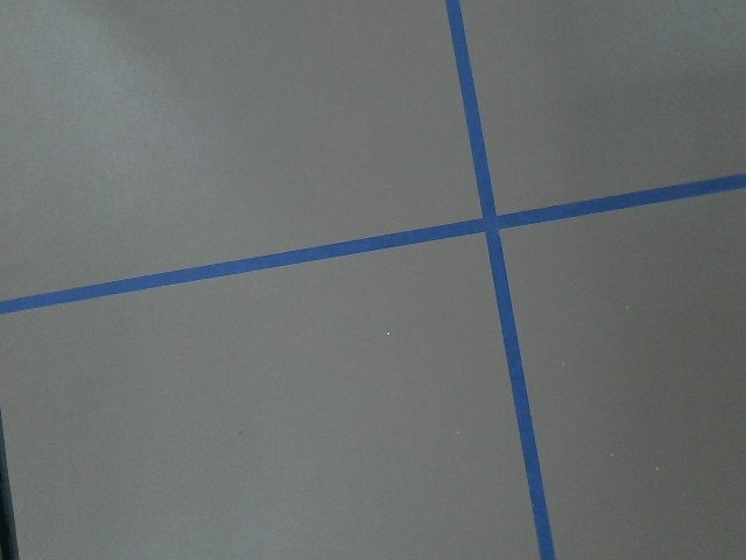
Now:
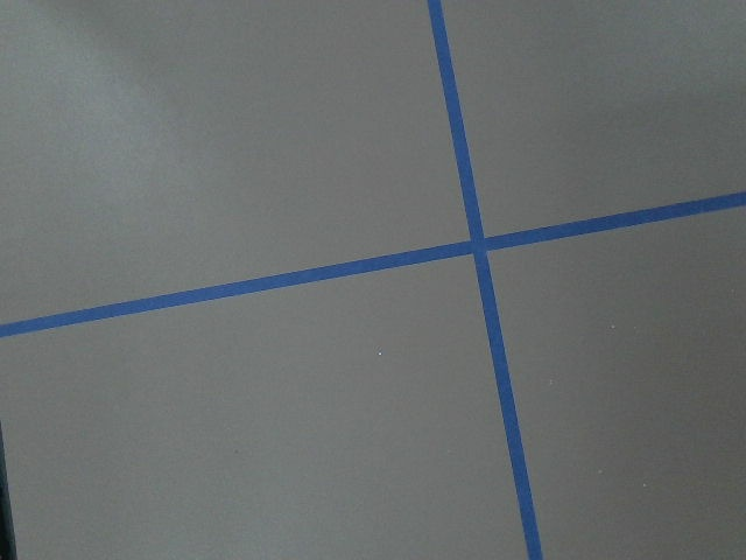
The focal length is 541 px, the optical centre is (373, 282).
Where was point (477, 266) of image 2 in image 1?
[489, 245]
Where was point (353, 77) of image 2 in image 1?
[363, 49]
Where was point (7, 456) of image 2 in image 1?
[6, 436]
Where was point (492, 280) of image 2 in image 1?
[504, 259]
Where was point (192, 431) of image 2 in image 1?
[196, 411]
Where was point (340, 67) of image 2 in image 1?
[350, 38]
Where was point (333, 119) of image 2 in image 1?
[343, 92]
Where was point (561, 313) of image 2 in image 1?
[574, 293]
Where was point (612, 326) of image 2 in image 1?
[627, 307]
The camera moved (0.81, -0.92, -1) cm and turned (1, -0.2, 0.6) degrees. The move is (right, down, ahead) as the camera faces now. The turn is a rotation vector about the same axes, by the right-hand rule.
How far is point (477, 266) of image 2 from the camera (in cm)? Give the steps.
Match in image 1: (489, 245)
Lens distortion: small
With the camera's turn undone = (489, 245) rotated by (-1, 0.2, -0.6) degrees = (491, 253)
Shift in x = 491 - 477 = 14 px
Pixels from centre = 491 - 373 = 118 px
Depth = (focal length × move right - pixels from centre × move ahead) / shift = (541 × 0.81 - 118 × (-1)) / 14 = (438.21 - (-118)) / 14 = 556.21 / 14 = 39.7 cm
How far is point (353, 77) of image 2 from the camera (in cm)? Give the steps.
Match in image 1: (363, 49)
Lens distortion: small
With the camera's turn undone = (363, 49) rotated by (-1, 0.2, -0.6) degrees = (363, 60)
Shift in y = 60 - 77 = -17 px
Pixels from centre = 60 - 282 = -222 px
Depth = (focal length × move down - pixels from centre × move ahead) / shift = (541 × (-0.92) - (-222) × (-1)) / (-17) = (-497.72 - 222) / (-17) = -719.72 / (-17) = 42.3 cm
